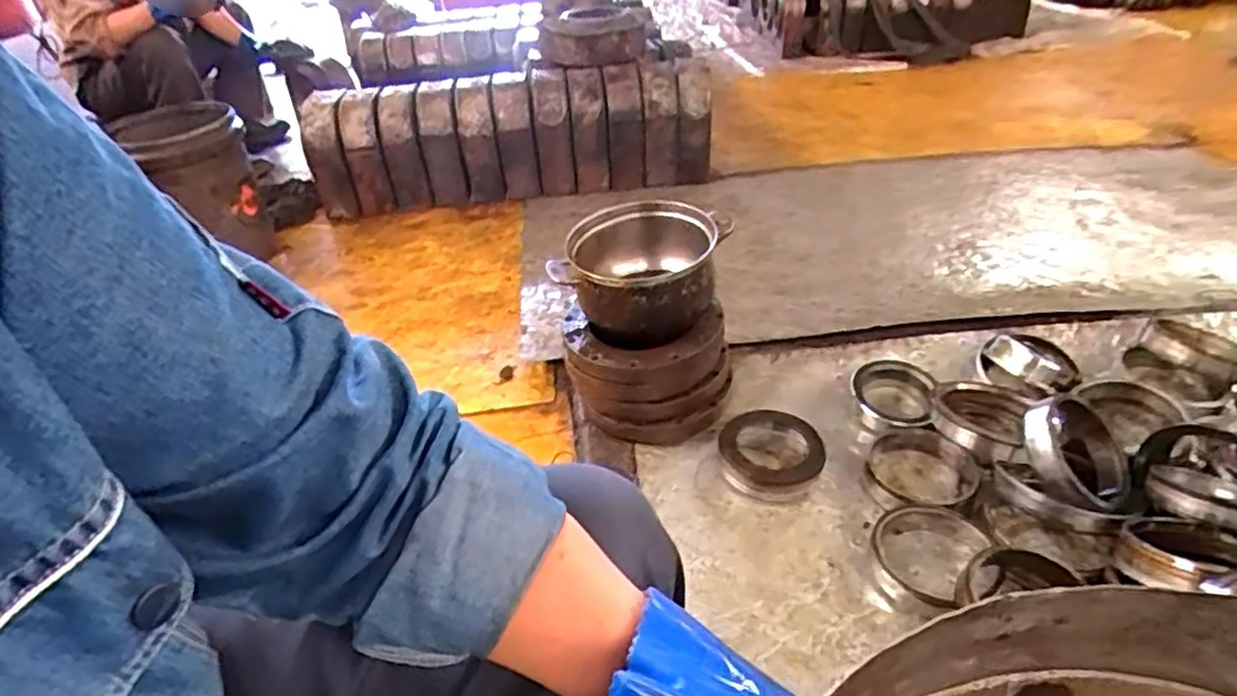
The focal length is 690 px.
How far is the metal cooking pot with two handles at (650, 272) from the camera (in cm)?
107.2
